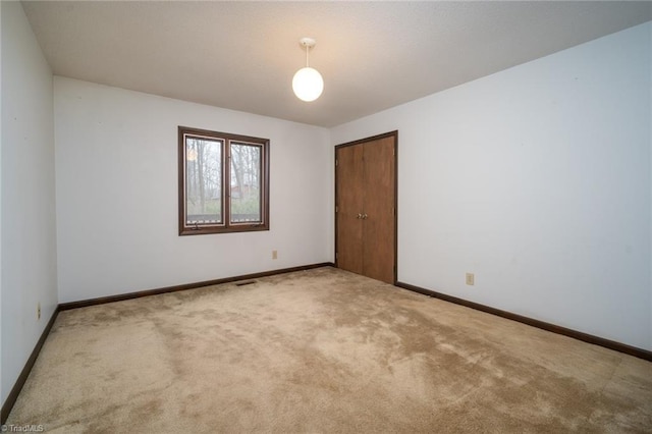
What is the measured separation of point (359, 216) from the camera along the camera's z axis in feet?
15.6

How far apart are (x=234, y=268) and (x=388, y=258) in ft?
7.24

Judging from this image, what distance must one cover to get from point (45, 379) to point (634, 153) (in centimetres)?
438

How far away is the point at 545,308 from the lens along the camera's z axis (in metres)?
2.75

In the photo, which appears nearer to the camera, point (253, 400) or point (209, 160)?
point (253, 400)

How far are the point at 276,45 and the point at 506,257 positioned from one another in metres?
2.91

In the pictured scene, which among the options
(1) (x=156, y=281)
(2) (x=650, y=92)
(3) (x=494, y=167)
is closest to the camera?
(2) (x=650, y=92)

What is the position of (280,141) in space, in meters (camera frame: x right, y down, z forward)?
(-0.72, -1.20, 4.80)

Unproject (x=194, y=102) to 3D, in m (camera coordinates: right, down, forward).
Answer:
(-1.72, -1.50, 3.95)

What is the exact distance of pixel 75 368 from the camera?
6.75 feet

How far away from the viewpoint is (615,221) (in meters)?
2.37

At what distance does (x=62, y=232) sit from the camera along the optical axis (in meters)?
3.19

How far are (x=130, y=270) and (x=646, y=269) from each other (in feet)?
15.9

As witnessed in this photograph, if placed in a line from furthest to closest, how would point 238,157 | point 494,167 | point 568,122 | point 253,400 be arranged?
point 238,157
point 494,167
point 568,122
point 253,400

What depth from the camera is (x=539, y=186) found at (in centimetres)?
278

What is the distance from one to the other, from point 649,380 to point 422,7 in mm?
2852

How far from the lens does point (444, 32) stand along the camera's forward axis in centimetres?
234

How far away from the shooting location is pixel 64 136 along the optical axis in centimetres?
317

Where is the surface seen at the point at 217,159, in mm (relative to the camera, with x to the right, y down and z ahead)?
(-1520, -806, 4238)

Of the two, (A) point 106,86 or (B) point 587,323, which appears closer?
(B) point 587,323

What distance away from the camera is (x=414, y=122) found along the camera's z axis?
3898 mm

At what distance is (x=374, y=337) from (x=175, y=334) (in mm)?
1701

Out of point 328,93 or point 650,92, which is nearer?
point 650,92
